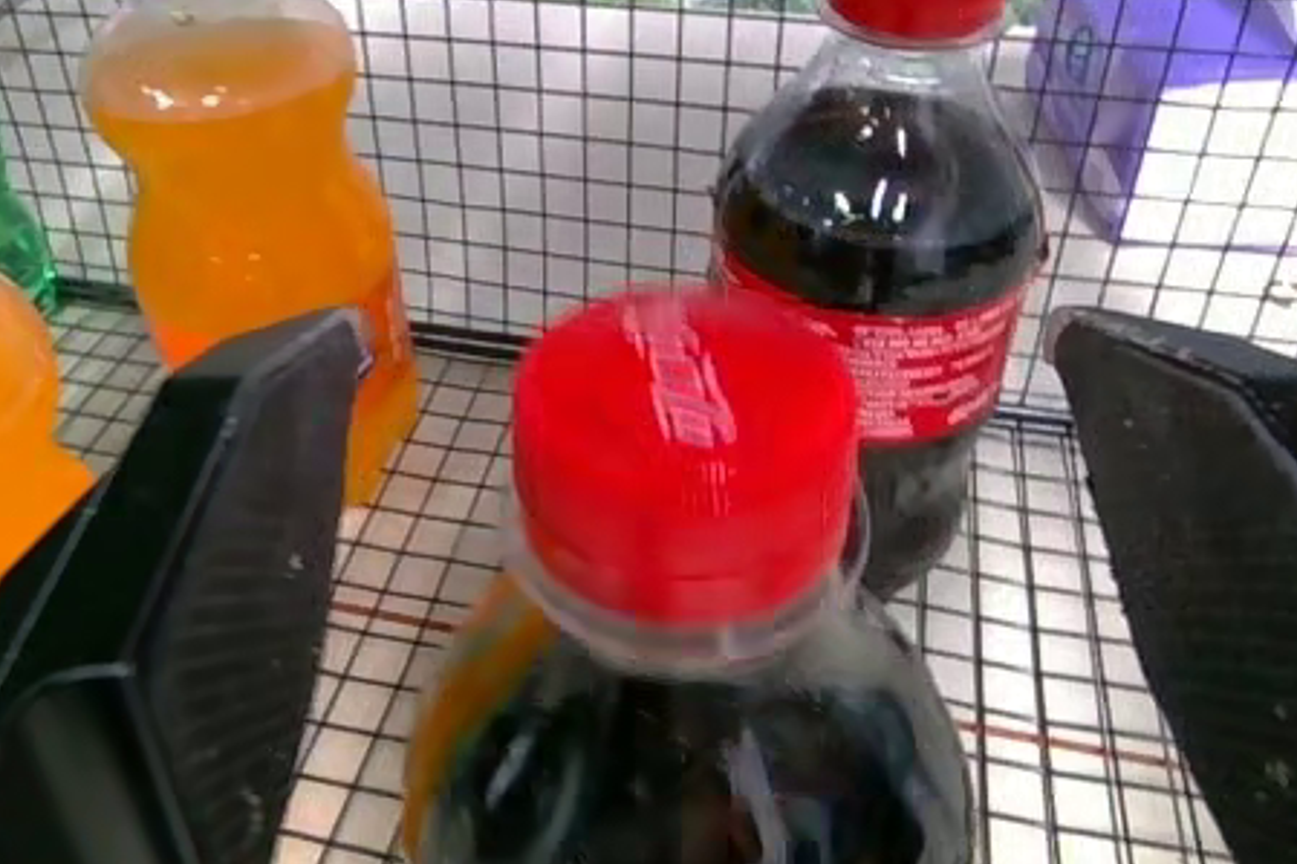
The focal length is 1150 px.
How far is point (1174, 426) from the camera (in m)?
0.082
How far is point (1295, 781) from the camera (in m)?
0.069
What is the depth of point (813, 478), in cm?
8.7
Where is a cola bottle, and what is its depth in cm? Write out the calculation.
Position in the image: (853, 212)
Opposite edges: (719, 183), (1028, 278)
Size in pixels = √((1028 - 719)² + (278 - 183)²) = 323 px
Actual size ≈ 6.2 cm
Distance = focal length · actual size / size in pixels = 1150 · 6.2 / 323 = 22.1 cm
